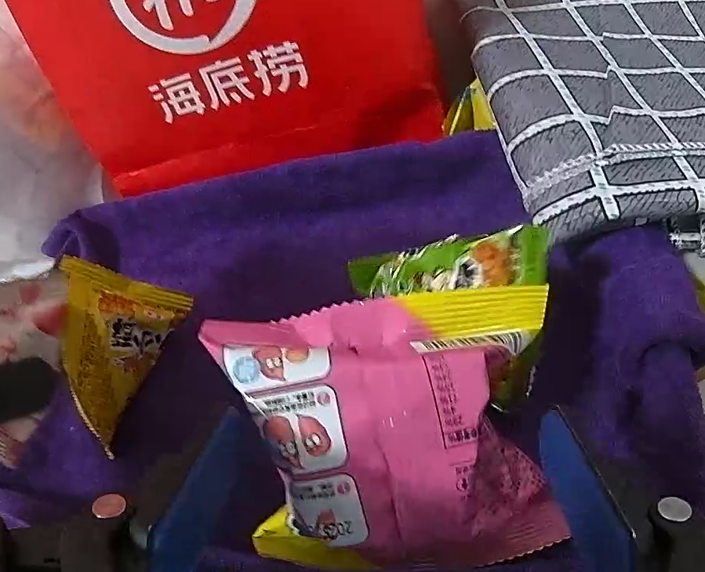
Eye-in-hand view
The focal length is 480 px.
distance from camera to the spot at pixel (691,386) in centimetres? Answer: 12.7 cm
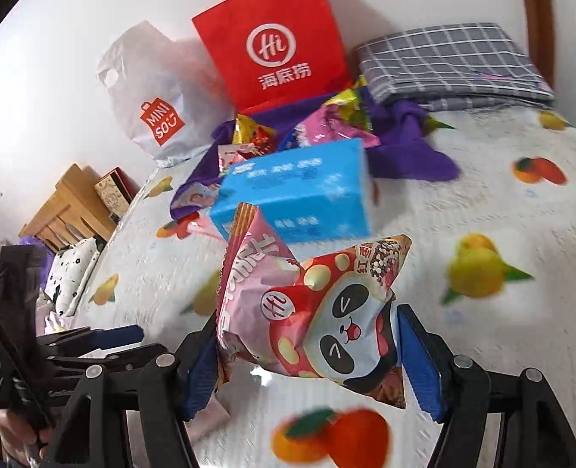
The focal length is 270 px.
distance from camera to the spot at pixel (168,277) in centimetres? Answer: 31.2 cm
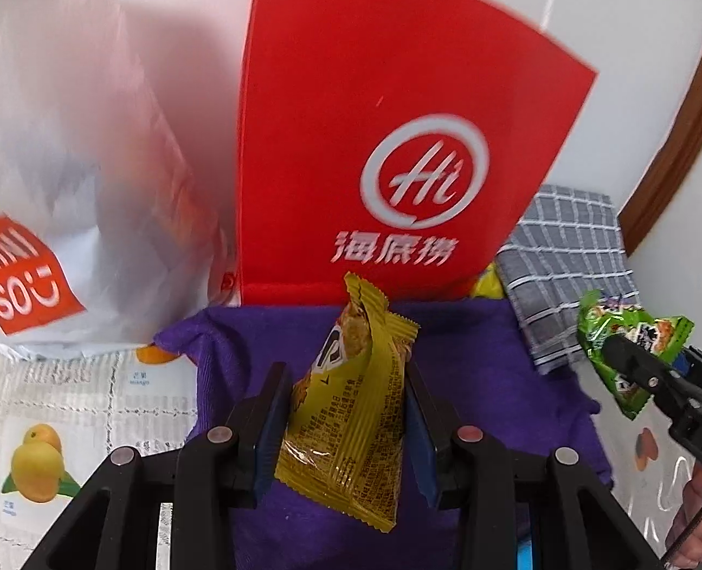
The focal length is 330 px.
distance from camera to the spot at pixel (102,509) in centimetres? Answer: 4.4 cm
